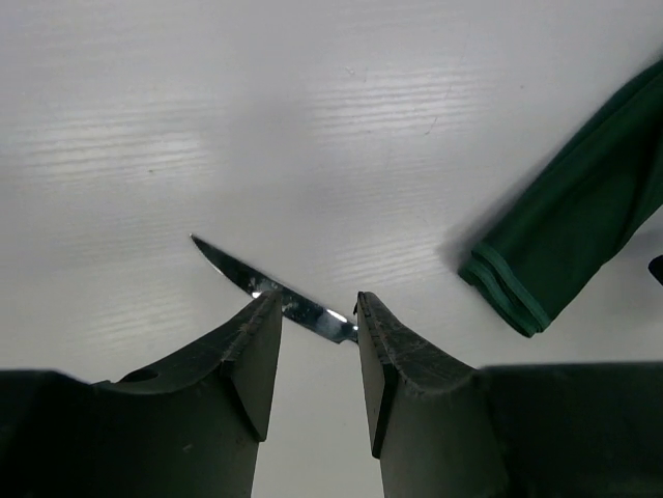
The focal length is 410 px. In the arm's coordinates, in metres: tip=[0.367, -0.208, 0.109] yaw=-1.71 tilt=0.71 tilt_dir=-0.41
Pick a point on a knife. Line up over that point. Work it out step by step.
Knife: pixel (305, 311)
Spot straight below the gripper: (288, 249)
Gap right in the image: about 0.009 m
Gap up in the image: about -0.040 m
Image right, in the arm's axes = (cos(yaw), sin(yaw)) = (cos(-1.71), sin(-1.71)) = (-0.139, -0.990)
Image up, in the arm's axes = (-sin(yaw), cos(yaw)) = (0.990, -0.139)
Move = gap right * image right + gap up * image up = 0.009 * (-0.139, -0.990) + (-0.040) * (0.990, -0.139) = (-0.041, -0.003) m
Goal = tip + move = (0.367, -0.208) + (-0.041, -0.003) = (0.326, -0.211) m
Distance to move = sqrt((-0.041)^2 + (-0.003)^2) = 0.041 m
Lined up already (within 0.02 m)? 0.041 >= 0.02, so no
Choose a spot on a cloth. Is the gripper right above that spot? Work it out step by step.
Cloth: pixel (599, 189)
Spot straight below the gripper: (288, 249)
Gap right in the image: about 0.199 m
Gap up in the image: about 0.032 m
Image right, in the arm's axes = (cos(yaw), sin(yaw)) = (cos(-1.71), sin(-1.71)) = (-0.139, -0.990)
Image up, in the arm's axes = (-sin(yaw), cos(yaw)) = (0.990, -0.139)
Move = gap right * image right + gap up * image up = 0.199 * (-0.139, -0.990) + 0.032 * (0.990, -0.139) = (0.004, -0.201) m
Goal = tip + move = (0.367, -0.208) + (0.004, -0.201) = (0.371, -0.409) m
Distance to move = sqrt(0.004^2 + (-0.201)^2) = 0.201 m
Lined up (within 0.02 m)? 0.201 >= 0.02, so no
